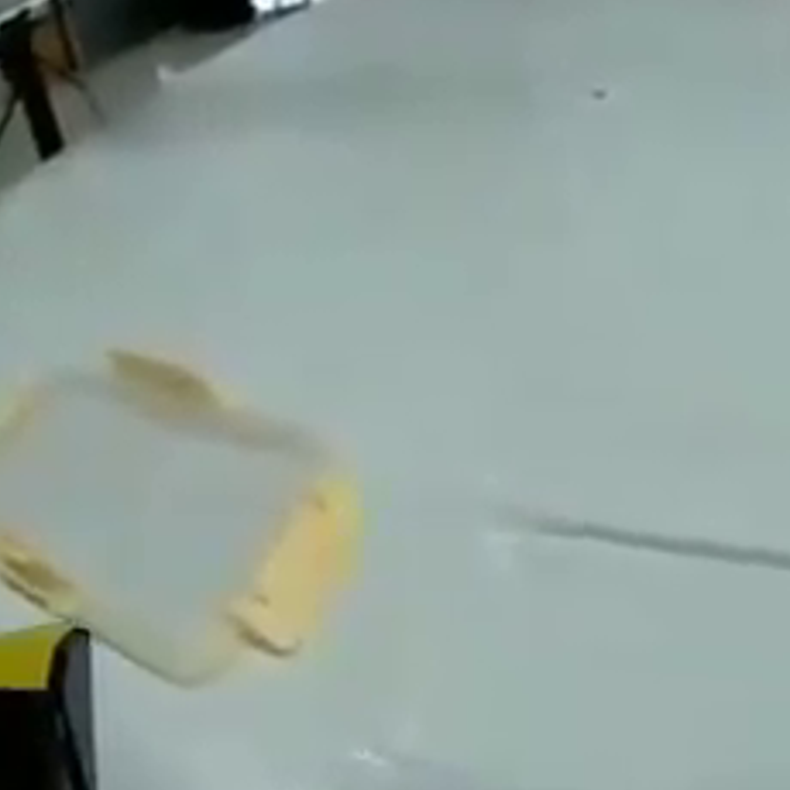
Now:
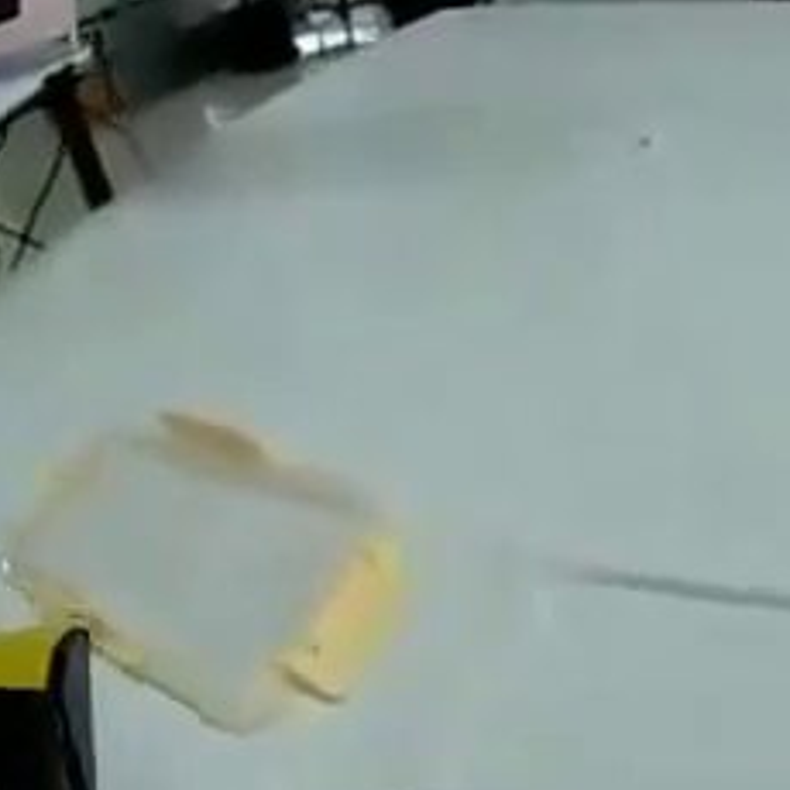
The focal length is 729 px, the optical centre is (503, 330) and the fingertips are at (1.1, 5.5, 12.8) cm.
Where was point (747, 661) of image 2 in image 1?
[715, 615]
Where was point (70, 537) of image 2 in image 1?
[14, 481]
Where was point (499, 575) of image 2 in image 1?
[458, 524]
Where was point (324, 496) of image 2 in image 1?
[275, 440]
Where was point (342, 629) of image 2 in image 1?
[292, 578]
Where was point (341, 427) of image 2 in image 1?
[292, 369]
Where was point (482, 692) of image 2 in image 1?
[441, 643]
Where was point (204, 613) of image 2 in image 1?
[149, 559]
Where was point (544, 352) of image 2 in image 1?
[500, 298]
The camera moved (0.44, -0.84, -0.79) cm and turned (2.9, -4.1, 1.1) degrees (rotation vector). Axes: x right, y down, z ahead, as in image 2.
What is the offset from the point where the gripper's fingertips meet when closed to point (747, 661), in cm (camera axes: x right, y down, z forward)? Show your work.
Match in image 1: (715, 615)
Lens distortion: too large to triangulate
Estimated depth ≈ 19.7 cm
Right of the camera ≈ 7.4 cm
Down from the camera ≈ 10.1 cm
From the fingertips = (right, down, depth) - fingertips = (7.4, 10.1, 19.7) - (1.1, 5.5, 12.8) = (6.3, 4.6, 6.9) cm
Between the fingers? no
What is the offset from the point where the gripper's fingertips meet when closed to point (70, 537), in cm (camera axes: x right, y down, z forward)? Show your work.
Match in image 1: (14, 481)
Lens distortion: too large to triangulate
Estimated depth ≈ 27.9 cm
Right of the camera ≈ -19.7 cm
Down from the camera ≈ 9.4 cm
From the fingertips = (right, down, depth) - fingertips = (-19.7, 9.4, 27.9) - (1.1, 5.5, 12.8) = (-20.8, 3.9, 15.1) cm
Between the fingers? no
